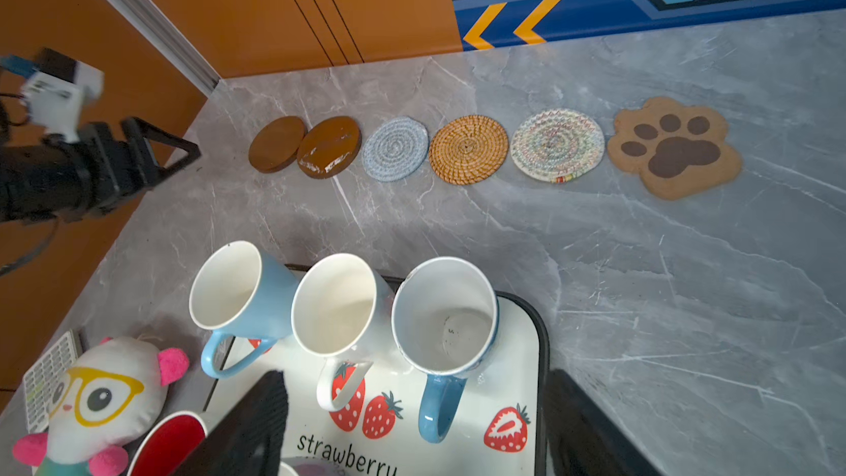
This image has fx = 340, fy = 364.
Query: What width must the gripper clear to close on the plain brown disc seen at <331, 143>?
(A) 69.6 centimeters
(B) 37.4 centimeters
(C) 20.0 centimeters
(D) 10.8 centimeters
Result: (D) 10.8 centimeters
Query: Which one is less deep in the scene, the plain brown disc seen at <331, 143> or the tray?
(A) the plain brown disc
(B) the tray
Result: (B) the tray
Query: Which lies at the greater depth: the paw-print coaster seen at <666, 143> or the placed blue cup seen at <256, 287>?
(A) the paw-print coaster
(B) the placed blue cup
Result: (A) the paw-print coaster
